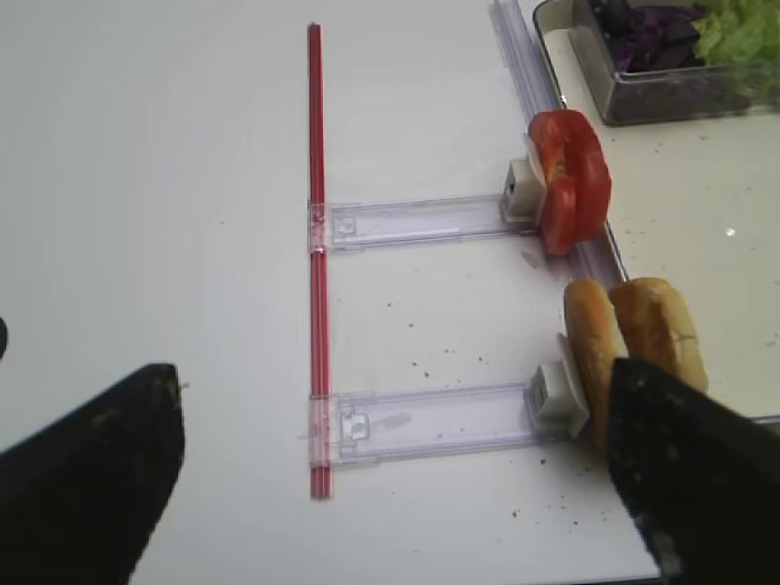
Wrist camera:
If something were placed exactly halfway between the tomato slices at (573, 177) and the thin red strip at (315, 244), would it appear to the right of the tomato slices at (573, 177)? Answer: no
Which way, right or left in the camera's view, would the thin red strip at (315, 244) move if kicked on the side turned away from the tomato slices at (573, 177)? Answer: right
